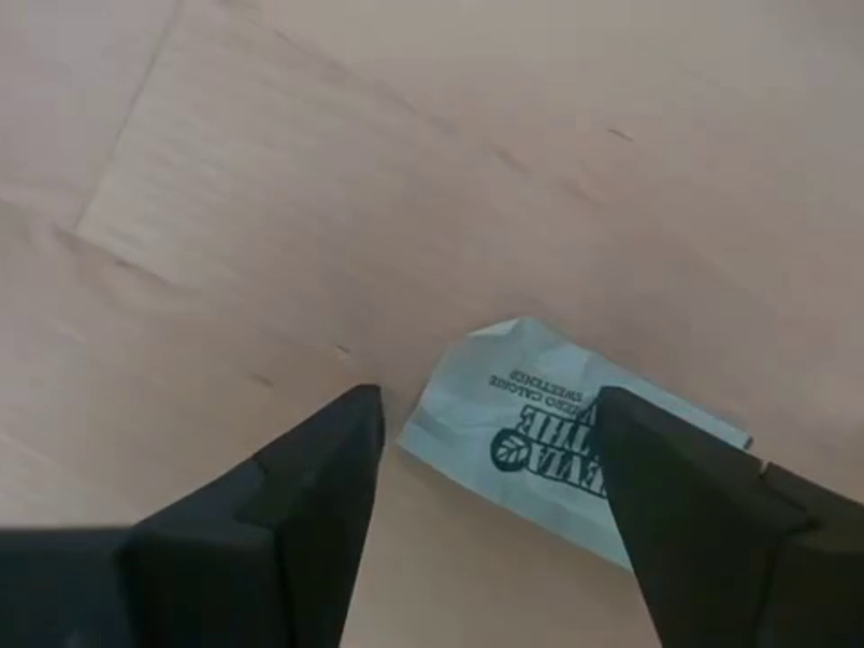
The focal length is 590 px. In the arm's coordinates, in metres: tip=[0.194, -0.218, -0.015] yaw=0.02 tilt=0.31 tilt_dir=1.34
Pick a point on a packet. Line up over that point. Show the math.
Packet: at (576, 441)
Where the gripper would land: (488, 420)
Gap right in the image ≈ 0.017 m
Gap up in the image ≈ -0.004 m
Image right, in the arm's axes = (cos(yaw), sin(yaw)) = (cos(0.02), sin(0.02)) = (1.000, 0.020)
Image up, in the arm's axes = (-sin(yaw), cos(yaw)) = (-0.020, 1.000)
Move = gap right * image right + gap up * image up = 0.017 * (1.000, 0.020) + (-0.004) * (-0.020, 1.000) = (0.017, -0.004) m
Target = tip + move = (0.194, -0.218) + (0.017, -0.004) = (0.211, -0.222) m
Distance to move = sqrt(0.017^2 + (-0.004)^2) = 0.017 m
Already lined up (within 0.02 m)? 0.017 < 0.02, so yes
